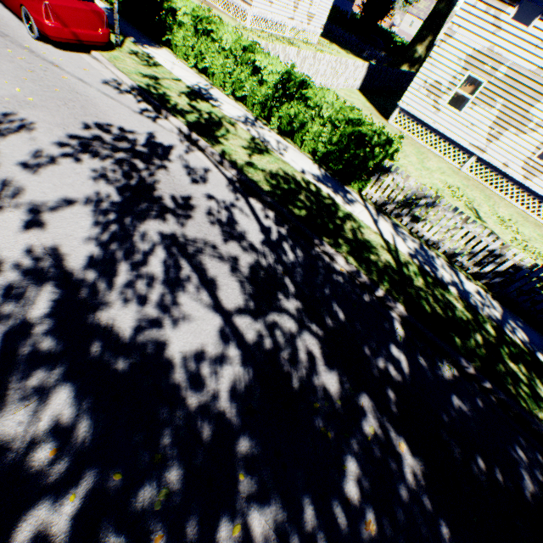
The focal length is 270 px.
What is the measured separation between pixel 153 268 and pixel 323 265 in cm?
346

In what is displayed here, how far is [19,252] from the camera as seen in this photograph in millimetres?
3854

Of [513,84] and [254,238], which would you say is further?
[513,84]

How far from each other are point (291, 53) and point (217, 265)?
40.5 ft

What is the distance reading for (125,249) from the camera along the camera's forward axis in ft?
14.8

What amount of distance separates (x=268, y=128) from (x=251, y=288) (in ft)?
22.8

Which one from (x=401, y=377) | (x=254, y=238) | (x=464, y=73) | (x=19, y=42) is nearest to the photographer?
(x=401, y=377)

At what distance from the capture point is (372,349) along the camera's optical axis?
196 inches

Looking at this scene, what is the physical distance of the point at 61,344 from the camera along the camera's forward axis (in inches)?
131

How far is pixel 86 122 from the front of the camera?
20.6 ft

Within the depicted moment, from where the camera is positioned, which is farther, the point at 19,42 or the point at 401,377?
the point at 19,42

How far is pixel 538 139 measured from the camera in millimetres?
12820

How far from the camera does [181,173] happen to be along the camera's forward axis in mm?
6328

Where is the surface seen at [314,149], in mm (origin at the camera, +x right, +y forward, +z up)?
(1563, 9906, 4442)

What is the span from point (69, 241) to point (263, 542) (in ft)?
15.5

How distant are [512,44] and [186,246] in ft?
56.2

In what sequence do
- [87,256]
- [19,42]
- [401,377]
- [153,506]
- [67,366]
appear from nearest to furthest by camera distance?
[153,506] < [67,366] < [87,256] < [401,377] < [19,42]

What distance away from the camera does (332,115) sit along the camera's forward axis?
8.18m

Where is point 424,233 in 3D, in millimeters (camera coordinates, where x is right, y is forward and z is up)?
(4609, 8172, 1136)

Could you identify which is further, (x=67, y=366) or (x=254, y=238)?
(x=254, y=238)

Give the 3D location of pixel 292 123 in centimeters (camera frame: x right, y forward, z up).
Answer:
(69, 899, 490)

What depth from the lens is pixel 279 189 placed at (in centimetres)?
715

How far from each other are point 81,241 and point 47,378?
2.15m
